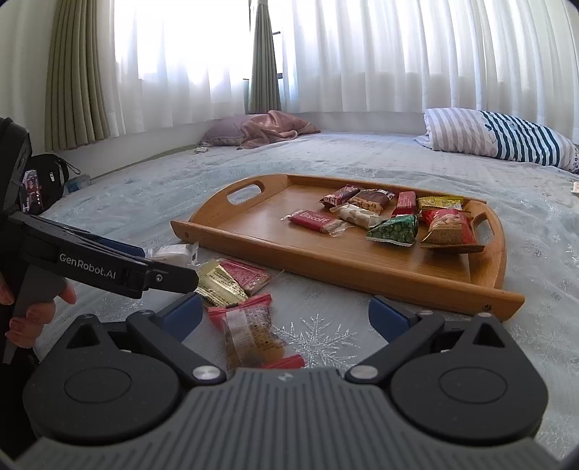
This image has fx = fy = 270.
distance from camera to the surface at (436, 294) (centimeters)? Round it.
18 cm.
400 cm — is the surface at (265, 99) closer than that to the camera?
Yes.
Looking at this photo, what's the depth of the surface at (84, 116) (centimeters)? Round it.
68 cm.
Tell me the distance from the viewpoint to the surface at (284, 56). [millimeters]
1614 mm.
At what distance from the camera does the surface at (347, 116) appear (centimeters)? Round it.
164 cm.
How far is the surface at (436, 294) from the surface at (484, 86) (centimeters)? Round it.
165 cm.
